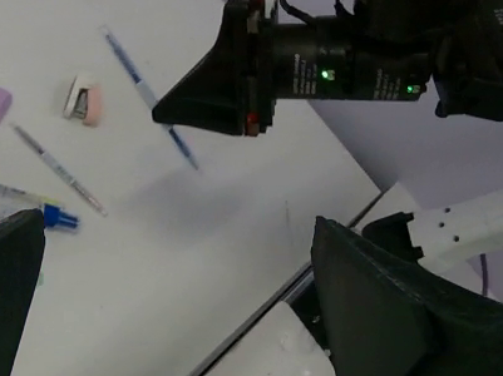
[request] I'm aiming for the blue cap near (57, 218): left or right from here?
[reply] left
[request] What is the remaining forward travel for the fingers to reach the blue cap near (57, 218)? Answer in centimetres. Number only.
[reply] 20.3
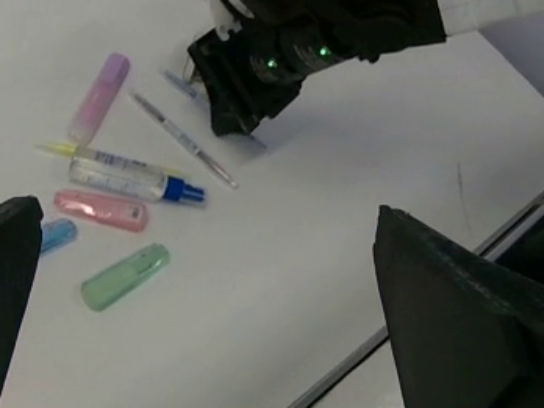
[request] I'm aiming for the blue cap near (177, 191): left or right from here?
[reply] left
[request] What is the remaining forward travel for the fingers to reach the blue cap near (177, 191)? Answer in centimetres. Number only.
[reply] 25.5
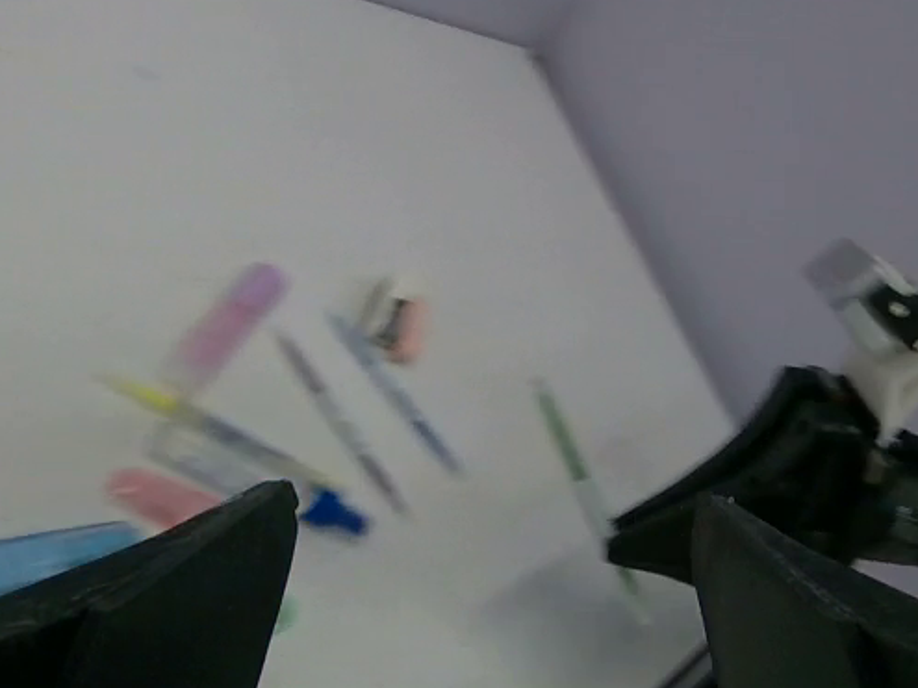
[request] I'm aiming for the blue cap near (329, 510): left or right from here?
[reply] left
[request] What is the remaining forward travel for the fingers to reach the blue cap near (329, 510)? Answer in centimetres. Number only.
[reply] 14.8
